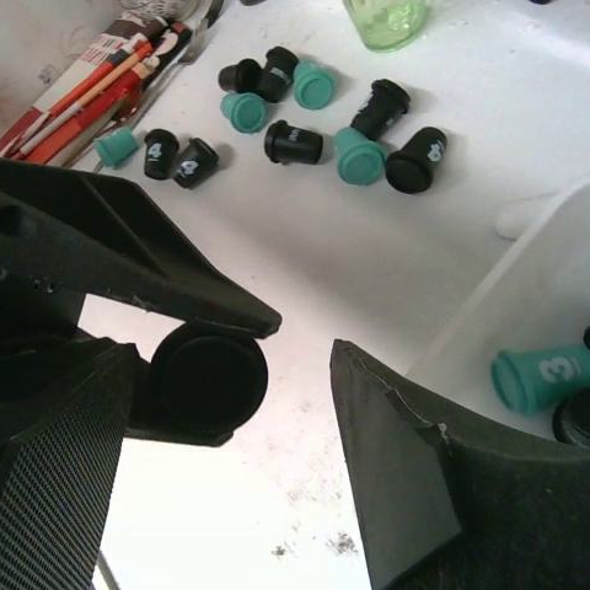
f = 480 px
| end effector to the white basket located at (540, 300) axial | 97 millimetres. |
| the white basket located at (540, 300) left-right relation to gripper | Right. |
